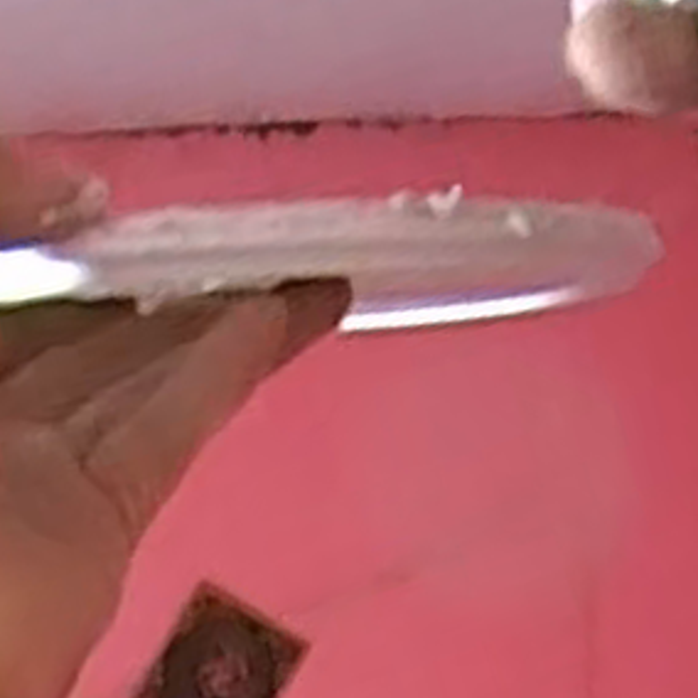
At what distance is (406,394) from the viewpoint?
2.64 meters

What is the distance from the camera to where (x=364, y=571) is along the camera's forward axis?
271.1cm

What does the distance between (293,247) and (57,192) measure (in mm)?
42

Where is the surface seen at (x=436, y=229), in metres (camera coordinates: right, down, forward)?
(0.016, -0.022, 0.328)

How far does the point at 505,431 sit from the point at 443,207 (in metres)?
2.34

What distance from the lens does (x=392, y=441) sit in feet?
8.79

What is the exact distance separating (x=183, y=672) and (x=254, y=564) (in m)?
0.19

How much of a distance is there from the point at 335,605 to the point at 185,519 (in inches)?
10.82

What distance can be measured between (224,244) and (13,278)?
0.125 feet

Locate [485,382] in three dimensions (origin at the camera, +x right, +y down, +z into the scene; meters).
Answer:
(0.202, 0.049, 2.644)

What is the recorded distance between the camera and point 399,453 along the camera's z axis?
2.69m

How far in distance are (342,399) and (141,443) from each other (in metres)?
2.34

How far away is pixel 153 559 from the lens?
2.64 metres

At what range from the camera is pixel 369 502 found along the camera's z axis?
2682 millimetres

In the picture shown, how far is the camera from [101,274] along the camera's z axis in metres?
0.33

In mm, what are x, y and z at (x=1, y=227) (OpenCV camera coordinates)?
(-59, -21, 311)

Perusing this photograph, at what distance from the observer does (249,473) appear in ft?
8.72

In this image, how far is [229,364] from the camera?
325 millimetres
